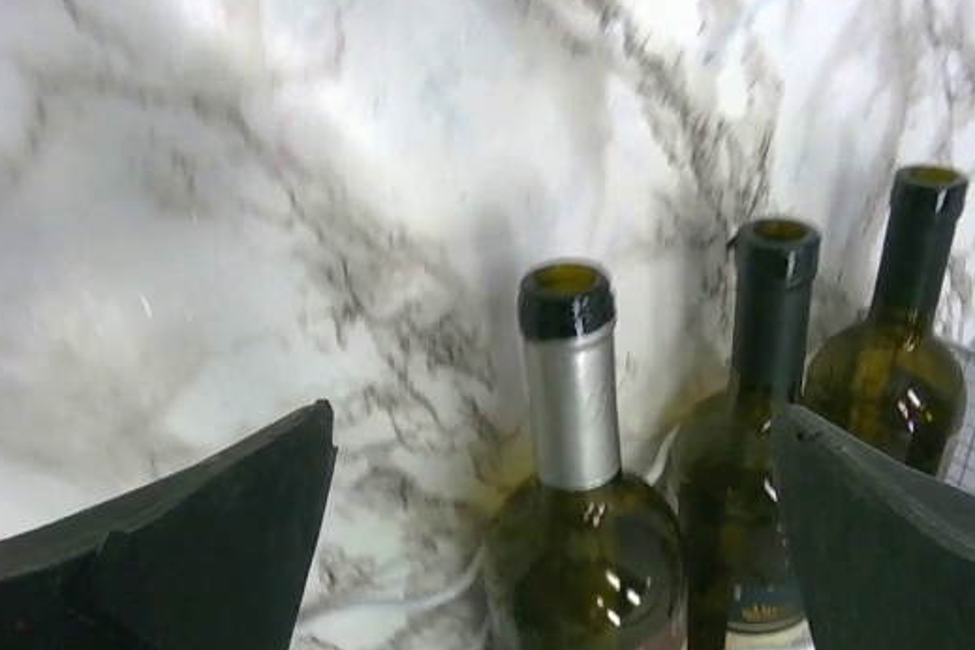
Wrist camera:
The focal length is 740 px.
Input: From the camera's view, to reach the black cap at (564, 297), which way must the dark green wine bottle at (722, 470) travel horizontally? Answer in JSON.
Output: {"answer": "left"}
Input: can you tell me if the black cap at (564, 297) is down or up from the dark green wine bottle in the picture? Answer in JSON.
Output: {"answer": "up"}
